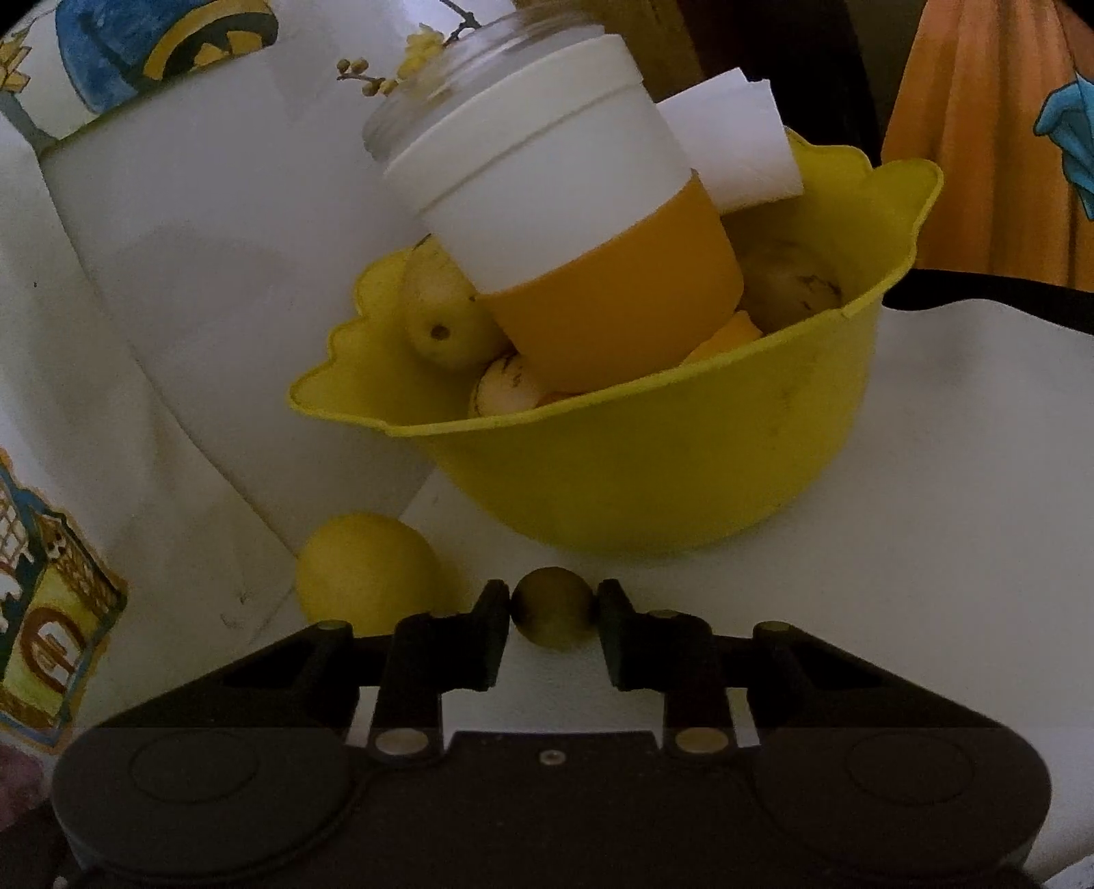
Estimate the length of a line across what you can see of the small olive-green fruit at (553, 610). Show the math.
Physical size ≈ 2.5 cm
Endpoints: (553, 567), (553, 650)
Size in pixels = 650 - 567 = 83 px
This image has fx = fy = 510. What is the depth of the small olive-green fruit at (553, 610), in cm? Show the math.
Distance from the camera = focal length * physical size / size in pixels = 510 * 2.5 / 83 = 15.4 cm
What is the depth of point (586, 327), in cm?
13.2
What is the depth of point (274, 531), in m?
0.185
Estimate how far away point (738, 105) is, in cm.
13.5
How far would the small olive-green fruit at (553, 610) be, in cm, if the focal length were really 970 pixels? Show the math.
Distance from the camera = focal length * physical size / size in pixels = 970 * 2.5 / 83 = 29.2 cm
